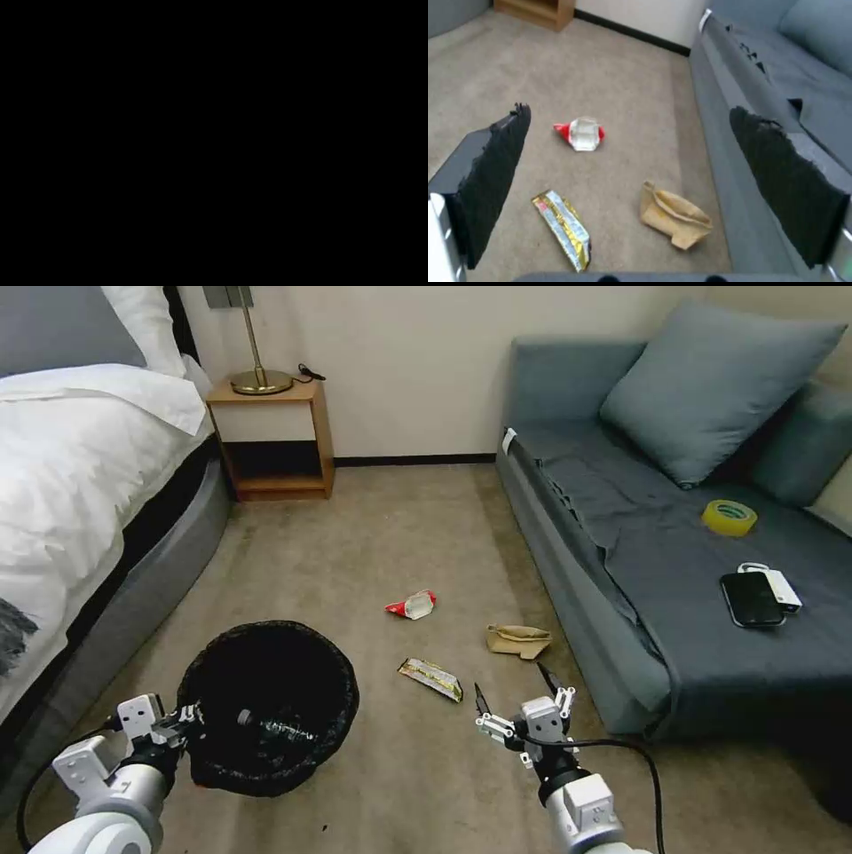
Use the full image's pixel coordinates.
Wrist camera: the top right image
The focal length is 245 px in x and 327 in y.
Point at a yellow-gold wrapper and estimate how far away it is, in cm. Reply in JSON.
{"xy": [564, 226], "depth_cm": 54.2}
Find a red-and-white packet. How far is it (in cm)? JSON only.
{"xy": [580, 133], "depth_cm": 76.0}
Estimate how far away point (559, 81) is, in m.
1.037
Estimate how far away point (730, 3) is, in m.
1.366
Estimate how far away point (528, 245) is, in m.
0.521
